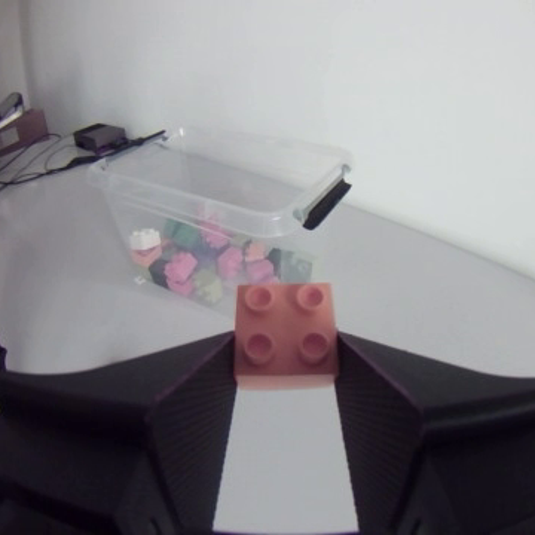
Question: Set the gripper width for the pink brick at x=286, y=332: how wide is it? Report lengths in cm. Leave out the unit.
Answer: 3

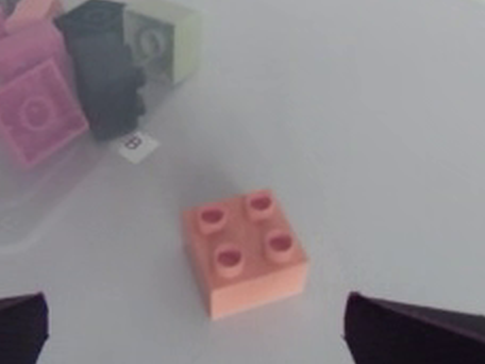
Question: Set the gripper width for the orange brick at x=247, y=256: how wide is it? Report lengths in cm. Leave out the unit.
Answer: 3

